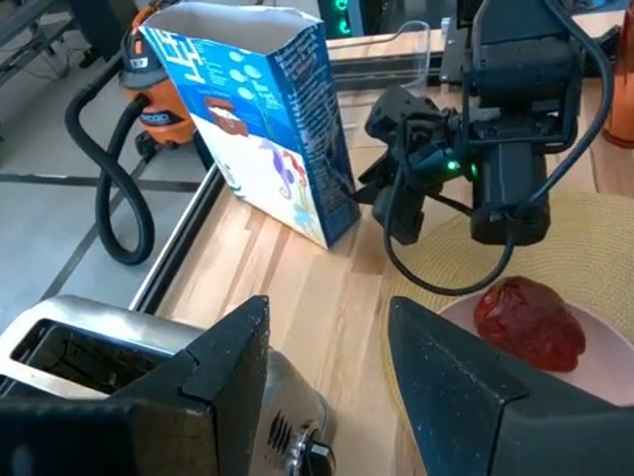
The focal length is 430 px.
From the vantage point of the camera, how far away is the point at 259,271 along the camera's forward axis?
0.558m

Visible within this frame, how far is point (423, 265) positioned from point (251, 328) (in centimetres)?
44.4

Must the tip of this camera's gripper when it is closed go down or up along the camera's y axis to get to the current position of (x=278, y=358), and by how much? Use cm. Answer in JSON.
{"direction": "down", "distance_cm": 6.3}

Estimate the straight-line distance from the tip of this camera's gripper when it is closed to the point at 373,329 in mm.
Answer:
374

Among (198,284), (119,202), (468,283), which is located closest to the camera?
(468,283)

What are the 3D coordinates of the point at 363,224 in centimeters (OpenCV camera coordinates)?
(6.1, -1.8, 57.0)

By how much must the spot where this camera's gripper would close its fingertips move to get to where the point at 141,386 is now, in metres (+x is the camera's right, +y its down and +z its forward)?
(-0.030, 0.002, -0.049)

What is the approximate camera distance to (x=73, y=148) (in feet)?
9.136

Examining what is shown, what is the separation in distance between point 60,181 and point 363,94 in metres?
2.458

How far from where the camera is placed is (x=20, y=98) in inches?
136.85

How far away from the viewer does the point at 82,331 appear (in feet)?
1.029

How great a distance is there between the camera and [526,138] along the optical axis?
33.9cm

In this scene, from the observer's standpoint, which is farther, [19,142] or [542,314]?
[19,142]

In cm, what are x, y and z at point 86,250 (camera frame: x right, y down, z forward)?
(-116.1, 6.4, 208.9)

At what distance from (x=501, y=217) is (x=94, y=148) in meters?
1.875

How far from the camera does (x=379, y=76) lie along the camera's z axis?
29.96 inches

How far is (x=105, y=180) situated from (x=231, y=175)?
1.597 meters

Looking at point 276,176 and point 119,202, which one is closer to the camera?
point 276,176

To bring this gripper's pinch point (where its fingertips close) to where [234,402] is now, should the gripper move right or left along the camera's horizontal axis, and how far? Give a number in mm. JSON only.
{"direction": "left", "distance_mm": 18}

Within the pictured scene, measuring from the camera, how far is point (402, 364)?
9.5 cm

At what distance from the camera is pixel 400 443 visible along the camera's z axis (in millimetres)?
391

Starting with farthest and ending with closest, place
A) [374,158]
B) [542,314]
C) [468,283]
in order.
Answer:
[374,158]
[468,283]
[542,314]

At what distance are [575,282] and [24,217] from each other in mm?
2782

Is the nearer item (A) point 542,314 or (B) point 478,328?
(A) point 542,314

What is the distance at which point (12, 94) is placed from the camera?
11.321 ft

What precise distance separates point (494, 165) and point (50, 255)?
2343 mm

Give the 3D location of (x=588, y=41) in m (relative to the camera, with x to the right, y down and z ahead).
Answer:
(0.187, -0.136, 0.303)
